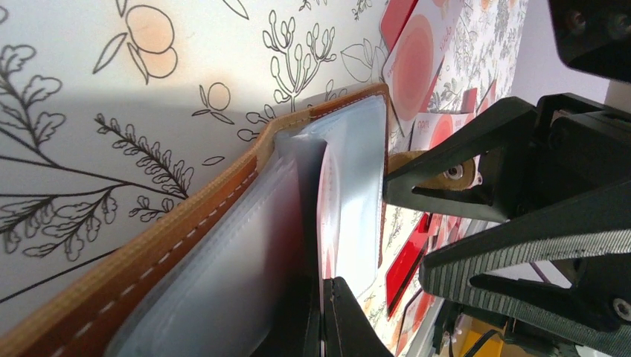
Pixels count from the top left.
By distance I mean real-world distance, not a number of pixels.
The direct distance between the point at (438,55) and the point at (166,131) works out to 7.0 inches.
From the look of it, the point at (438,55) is 7.8 inches from the camera.
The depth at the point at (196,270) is 2.9 inches.
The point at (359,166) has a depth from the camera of 5.2 inches.
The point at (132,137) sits 2.5 inches from the camera.
